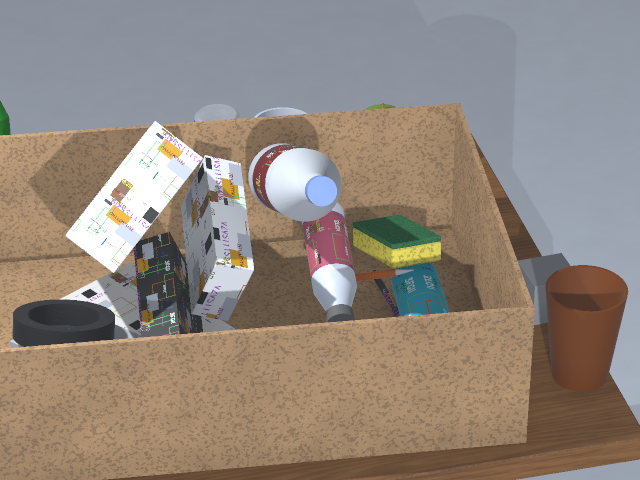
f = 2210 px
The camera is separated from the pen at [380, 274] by 8.0 feet.
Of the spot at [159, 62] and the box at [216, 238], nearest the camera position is the box at [216, 238].
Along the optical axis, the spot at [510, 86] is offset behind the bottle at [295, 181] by 7.3 feet.
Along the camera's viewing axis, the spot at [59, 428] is 7.2 feet out.
